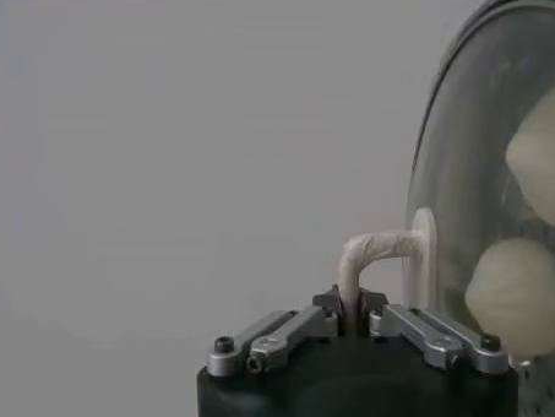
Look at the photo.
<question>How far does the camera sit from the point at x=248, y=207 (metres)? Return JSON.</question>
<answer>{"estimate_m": 0.51}</answer>
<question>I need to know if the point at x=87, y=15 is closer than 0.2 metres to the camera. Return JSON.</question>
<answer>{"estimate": false}</answer>
